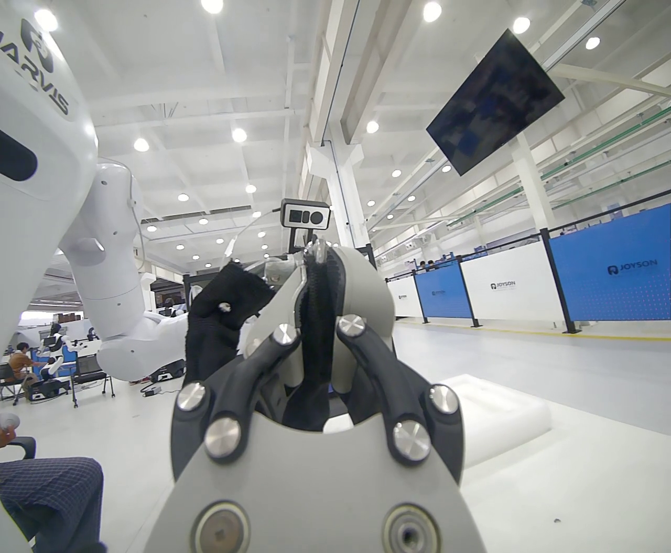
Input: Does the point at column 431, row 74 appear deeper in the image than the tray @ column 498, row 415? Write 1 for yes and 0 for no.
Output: 1
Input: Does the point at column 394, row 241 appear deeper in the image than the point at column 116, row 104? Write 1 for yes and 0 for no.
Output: 1
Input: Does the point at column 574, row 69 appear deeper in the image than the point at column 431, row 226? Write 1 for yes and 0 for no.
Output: 0
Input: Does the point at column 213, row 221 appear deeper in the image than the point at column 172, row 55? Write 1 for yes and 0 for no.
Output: 1
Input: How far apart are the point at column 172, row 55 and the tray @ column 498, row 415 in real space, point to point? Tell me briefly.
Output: Somewhere around 3.66 metres.
